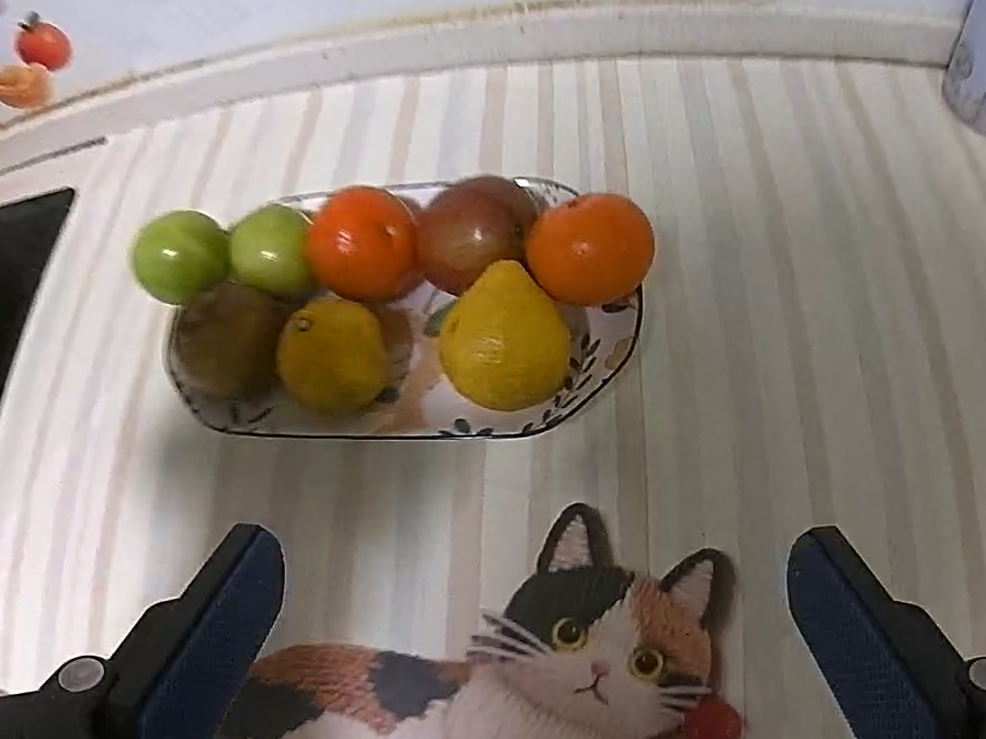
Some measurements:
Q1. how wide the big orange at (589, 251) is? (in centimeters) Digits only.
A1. 6.1

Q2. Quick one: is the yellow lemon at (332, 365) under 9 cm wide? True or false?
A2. True

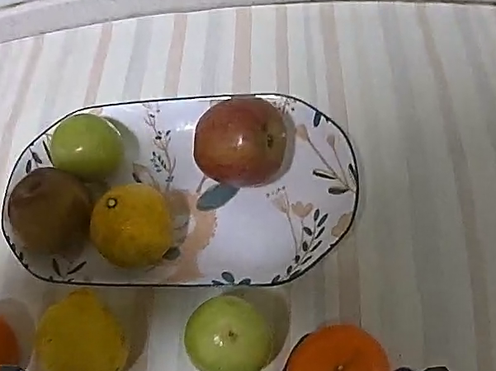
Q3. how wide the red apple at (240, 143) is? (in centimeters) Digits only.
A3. 6.5

